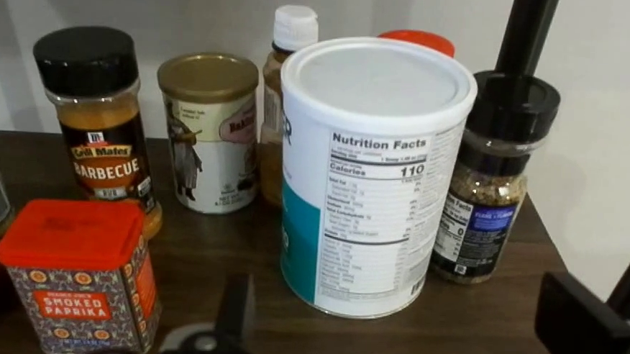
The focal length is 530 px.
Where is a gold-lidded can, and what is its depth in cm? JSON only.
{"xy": [206, 80], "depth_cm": 35.9}
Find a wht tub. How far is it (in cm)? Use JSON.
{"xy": [379, 95], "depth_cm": 26.8}
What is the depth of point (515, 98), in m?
0.29
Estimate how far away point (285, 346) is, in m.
0.32
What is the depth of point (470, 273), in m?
0.36
